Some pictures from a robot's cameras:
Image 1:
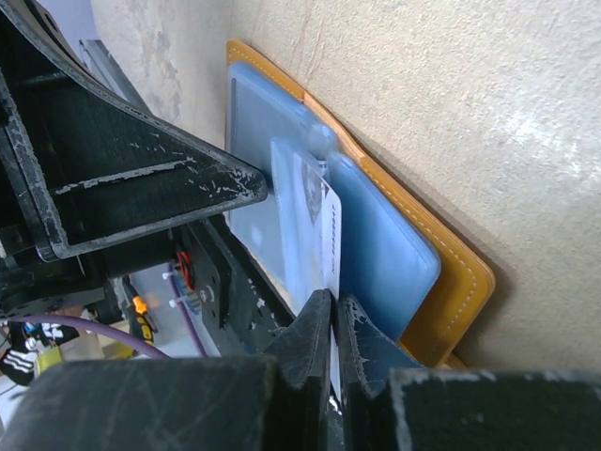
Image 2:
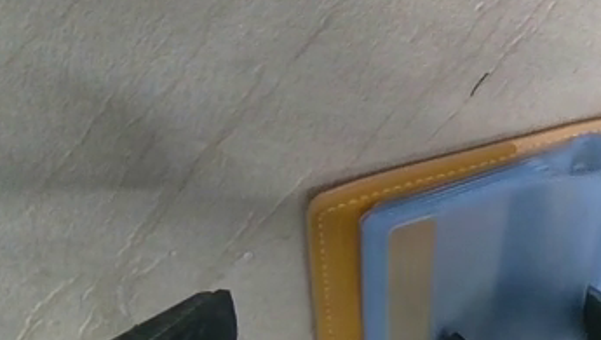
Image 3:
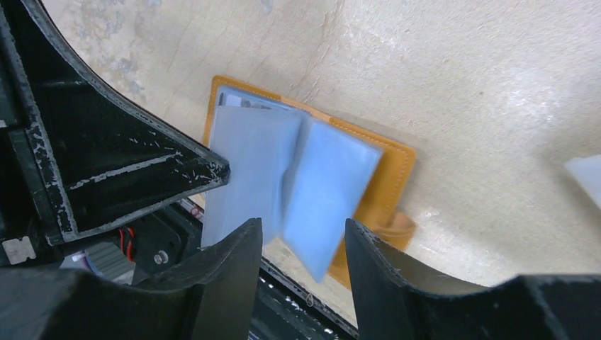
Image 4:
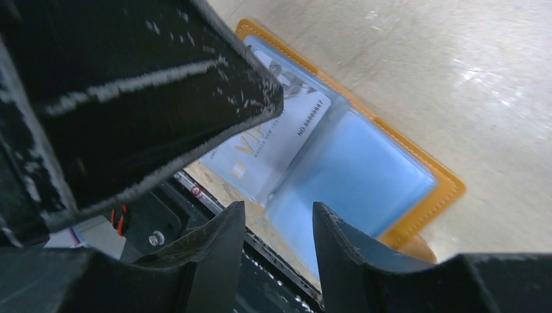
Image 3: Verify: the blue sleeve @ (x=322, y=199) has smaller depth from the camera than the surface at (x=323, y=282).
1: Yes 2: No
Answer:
1
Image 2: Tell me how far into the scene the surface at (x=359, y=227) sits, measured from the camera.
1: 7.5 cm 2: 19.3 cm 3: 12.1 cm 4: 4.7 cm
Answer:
2
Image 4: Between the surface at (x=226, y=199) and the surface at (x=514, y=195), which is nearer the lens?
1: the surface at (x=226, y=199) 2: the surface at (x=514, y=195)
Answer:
2
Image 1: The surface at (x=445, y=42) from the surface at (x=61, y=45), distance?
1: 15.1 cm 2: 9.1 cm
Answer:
1
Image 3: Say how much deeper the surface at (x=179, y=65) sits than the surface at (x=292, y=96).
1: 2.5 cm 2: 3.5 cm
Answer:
2
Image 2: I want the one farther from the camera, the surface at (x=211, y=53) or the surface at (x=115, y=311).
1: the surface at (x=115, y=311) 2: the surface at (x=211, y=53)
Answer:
1
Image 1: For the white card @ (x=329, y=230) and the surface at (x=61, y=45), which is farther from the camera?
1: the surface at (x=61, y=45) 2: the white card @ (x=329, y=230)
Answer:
1
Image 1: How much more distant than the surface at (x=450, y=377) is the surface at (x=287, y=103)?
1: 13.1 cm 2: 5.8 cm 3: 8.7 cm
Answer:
1
